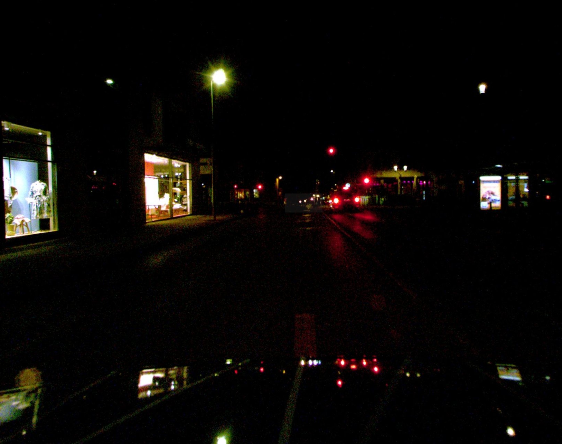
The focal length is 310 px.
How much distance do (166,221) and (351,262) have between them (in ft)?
44.4

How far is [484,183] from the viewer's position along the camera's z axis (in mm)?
16715

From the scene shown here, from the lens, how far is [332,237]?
11.6 m

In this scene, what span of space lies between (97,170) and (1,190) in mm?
5962

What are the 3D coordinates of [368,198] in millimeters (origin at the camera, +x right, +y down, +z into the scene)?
(11575, -3146, 39996)

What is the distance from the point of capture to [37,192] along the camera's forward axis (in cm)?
1048

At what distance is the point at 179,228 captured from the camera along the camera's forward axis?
15045 mm

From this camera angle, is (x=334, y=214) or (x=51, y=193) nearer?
(x=51, y=193)

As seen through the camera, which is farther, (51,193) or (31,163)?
(51,193)

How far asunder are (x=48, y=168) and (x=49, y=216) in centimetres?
158

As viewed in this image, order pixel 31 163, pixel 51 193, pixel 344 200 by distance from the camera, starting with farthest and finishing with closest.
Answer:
pixel 344 200 > pixel 51 193 > pixel 31 163

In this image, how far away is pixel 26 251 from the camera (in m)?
9.57

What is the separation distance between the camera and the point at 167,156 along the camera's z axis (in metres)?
18.2

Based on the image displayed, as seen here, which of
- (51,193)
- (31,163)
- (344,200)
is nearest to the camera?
(31,163)

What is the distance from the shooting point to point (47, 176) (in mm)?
11800

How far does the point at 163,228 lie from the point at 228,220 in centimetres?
455

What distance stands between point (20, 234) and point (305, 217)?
14.6 meters

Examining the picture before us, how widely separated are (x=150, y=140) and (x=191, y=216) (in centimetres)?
660

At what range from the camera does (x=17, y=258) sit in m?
8.47

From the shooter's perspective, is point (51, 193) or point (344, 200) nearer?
point (51, 193)

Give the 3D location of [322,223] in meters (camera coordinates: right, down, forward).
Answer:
(2.42, 0.04, 17.18)

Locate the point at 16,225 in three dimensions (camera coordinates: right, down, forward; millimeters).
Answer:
(-7615, 51, 9808)

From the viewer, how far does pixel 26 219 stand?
10.8 meters
